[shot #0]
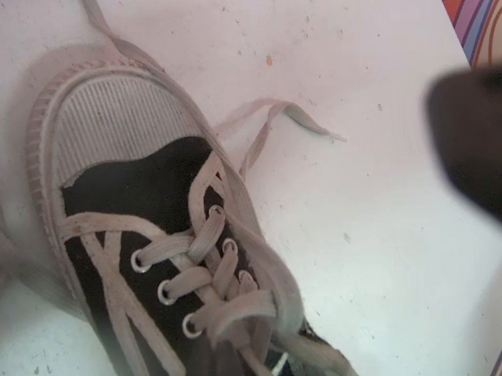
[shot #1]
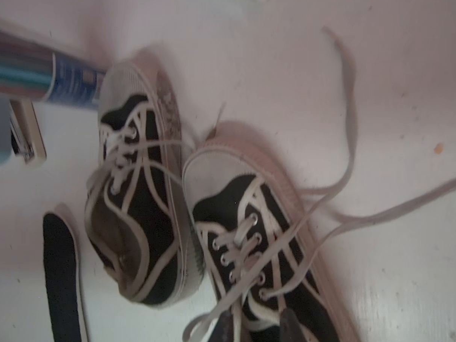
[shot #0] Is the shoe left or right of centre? left
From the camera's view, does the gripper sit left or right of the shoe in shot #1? right
